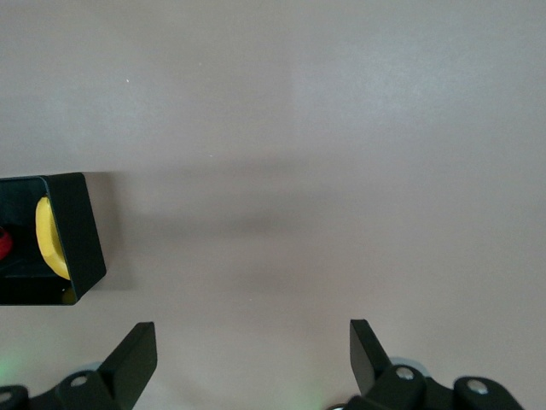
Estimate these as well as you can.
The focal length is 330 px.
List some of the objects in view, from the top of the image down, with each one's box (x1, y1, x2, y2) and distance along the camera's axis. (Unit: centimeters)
- black box: [0, 173, 106, 305], 71.8 cm
- yellow banana: [36, 196, 70, 280], 65.1 cm
- red apple: [0, 227, 13, 260], 68.2 cm

